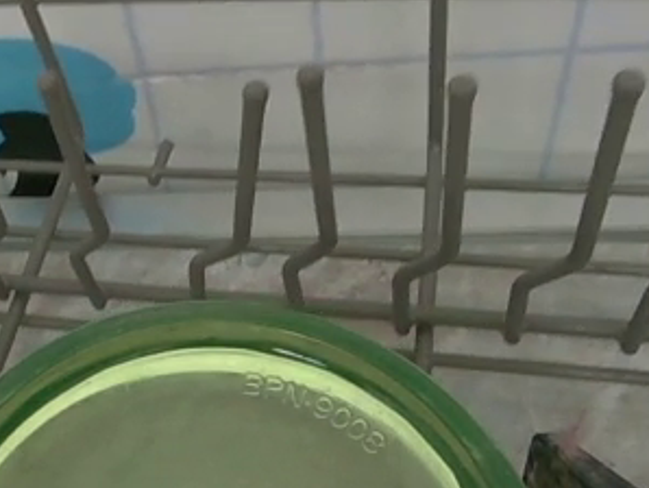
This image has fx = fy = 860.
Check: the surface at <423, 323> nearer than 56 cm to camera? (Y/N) Y
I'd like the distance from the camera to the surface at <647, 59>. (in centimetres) 27.1
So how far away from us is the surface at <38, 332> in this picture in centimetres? 26.4
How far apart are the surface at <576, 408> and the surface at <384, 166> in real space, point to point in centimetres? 11.1
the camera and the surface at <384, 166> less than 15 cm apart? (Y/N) N
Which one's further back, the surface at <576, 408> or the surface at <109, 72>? surface at <109, 72>
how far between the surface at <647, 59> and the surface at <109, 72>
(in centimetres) 17.0
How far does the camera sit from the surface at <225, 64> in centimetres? 27.7
